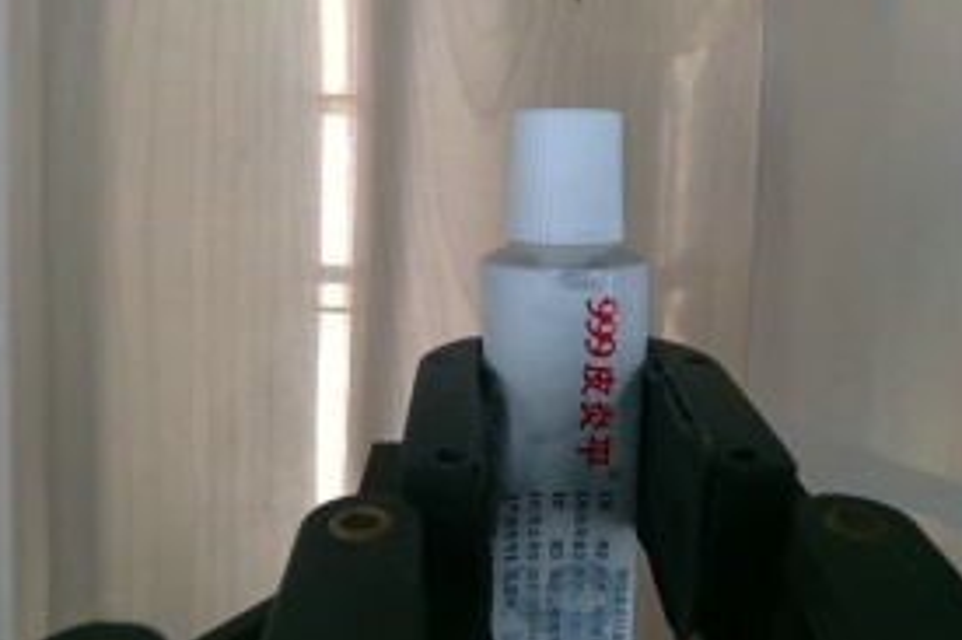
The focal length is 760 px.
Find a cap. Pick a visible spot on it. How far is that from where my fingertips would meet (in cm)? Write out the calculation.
Where the fingertips would meet: at (547, 411), depth ≈ 11.4 cm
Cap: at (568, 166), depth ≈ 8.9 cm
Forward = object depth - fingertip depth = 8.9 - 11.4 = -2.5 cm
Right of the fingertips ≈ 0.0 cm
Down from the fingertips ≈ -3.0 cm
Straight-line distance = sqrt(forward^2 + right^2 + down^2) = sqrt((-2.5)^2 + 0.0^2 + (-3.0)^2) = 3.9 cm
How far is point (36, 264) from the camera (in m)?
0.188
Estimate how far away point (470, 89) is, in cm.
18.6
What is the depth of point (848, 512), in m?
0.071
